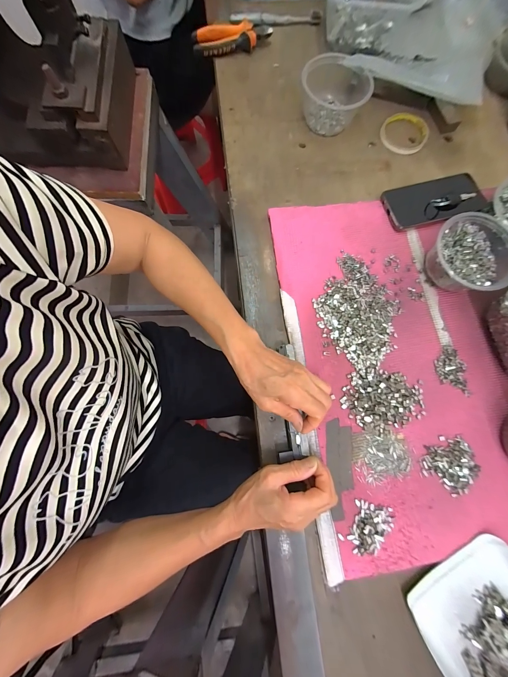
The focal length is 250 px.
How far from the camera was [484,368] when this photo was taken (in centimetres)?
37.0

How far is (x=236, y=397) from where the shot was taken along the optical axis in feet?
1.970

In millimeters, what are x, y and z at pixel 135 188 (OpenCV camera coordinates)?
(-218, -277, 467)

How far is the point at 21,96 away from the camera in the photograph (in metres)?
0.400

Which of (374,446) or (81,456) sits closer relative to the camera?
(81,456)

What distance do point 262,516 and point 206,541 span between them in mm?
74

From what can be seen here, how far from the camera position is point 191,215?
96.7 centimetres

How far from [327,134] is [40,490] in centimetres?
63.6

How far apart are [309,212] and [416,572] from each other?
52.1 cm

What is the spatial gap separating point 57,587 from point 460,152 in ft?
2.853

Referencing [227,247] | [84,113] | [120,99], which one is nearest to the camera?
[84,113]

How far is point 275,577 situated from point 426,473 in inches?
9.22

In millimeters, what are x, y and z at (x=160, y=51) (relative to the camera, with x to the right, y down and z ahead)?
(-237, -730, 642)

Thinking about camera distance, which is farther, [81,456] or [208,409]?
[208,409]

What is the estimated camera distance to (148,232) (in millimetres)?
313

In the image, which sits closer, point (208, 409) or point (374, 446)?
point (374, 446)

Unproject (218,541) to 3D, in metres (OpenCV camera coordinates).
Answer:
(-0.041, 0.234, 0.291)

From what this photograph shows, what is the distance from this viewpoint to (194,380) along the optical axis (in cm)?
59.4

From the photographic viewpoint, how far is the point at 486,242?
0.374 meters

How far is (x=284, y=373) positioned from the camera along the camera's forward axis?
289 mm

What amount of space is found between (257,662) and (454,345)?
2.843 ft

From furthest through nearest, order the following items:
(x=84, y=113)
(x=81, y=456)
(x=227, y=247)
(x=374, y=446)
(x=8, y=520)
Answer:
1. (x=227, y=247)
2. (x=84, y=113)
3. (x=374, y=446)
4. (x=81, y=456)
5. (x=8, y=520)

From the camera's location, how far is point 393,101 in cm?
47.0
